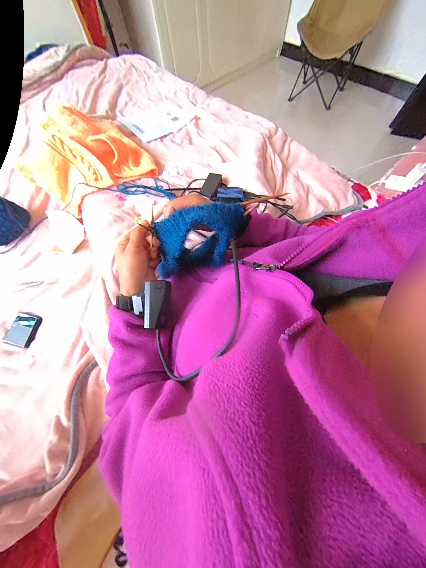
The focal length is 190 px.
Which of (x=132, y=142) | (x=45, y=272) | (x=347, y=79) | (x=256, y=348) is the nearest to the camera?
(x=256, y=348)

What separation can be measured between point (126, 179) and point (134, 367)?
63.3 cm

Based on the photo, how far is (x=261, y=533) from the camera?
0.07 m

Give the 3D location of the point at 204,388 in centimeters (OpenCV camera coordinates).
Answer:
(-0.5, 6.4, 11.5)

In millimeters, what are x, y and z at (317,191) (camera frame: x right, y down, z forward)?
(352, -310, 634)

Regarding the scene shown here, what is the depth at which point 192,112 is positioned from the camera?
857mm

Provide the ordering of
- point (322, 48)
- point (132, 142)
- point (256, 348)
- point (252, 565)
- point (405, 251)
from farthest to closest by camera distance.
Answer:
point (322, 48) → point (132, 142) → point (405, 251) → point (256, 348) → point (252, 565)

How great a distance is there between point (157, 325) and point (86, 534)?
0.44 metres

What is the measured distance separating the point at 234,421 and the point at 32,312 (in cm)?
68.2

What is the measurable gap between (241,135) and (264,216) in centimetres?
58.6

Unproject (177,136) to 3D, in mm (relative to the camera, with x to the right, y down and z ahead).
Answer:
(-150, -617, 792)

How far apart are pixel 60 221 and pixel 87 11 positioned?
1511 millimetres

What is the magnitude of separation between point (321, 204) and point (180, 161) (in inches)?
21.08

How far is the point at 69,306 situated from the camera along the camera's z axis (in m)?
0.53

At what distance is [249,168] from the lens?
25.17 inches

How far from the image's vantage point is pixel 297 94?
1693mm

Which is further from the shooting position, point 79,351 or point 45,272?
point 45,272

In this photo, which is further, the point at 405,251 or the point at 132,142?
the point at 132,142

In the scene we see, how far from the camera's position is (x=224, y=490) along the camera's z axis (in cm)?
7.7

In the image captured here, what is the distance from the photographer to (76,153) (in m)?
0.62

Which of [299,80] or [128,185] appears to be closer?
[128,185]

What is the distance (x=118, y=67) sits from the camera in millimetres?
1005

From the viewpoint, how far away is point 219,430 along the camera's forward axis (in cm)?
9.1
